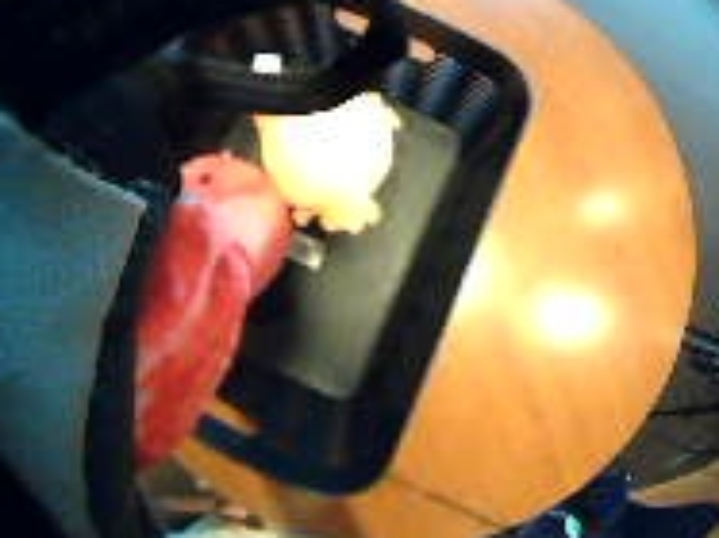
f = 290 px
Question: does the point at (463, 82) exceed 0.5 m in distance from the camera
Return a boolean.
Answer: false

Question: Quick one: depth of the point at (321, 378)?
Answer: 0.333 m

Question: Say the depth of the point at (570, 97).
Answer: 0.289 m

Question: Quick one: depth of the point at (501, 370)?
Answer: 0.308 m

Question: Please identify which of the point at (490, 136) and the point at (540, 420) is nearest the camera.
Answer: the point at (490, 136)

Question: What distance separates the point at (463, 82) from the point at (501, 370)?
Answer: 0.322 m

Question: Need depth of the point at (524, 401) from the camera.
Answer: 0.305 m

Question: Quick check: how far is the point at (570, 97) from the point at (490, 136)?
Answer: 0.204 m

